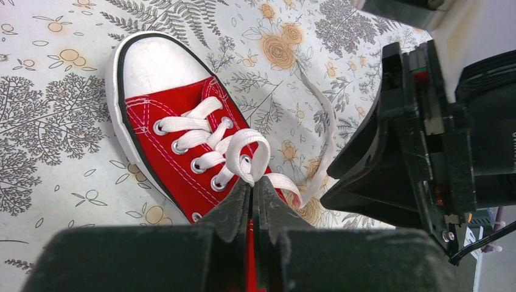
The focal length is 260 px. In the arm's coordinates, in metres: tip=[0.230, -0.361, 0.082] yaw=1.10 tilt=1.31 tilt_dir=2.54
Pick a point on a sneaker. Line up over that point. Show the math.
Sneaker: at (176, 167)
Spot straight below the gripper: (215, 203)
Error right in the image ~ -0.041 m
Error up in the image ~ 0.007 m
Image right, in the arm's axes = (cos(yaw), sin(yaw)) = (cos(1.10), sin(1.10)) = (0.454, 0.891)
Image up, in the arm's axes = (-sin(yaw), cos(yaw)) = (-0.891, 0.454)
Move = error right * image right + error up * image up = -0.041 * (0.454, 0.891) + 0.007 * (-0.891, 0.454) = (-0.025, -0.033) m
Goal = tip + move = (0.230, -0.361) + (-0.025, -0.033) = (0.205, -0.394) m
Distance to move = sqrt((-0.025)**2 + (-0.033)**2) = 0.041 m
Lined up already (within 0.02 m)? 0.041 >= 0.02, so no
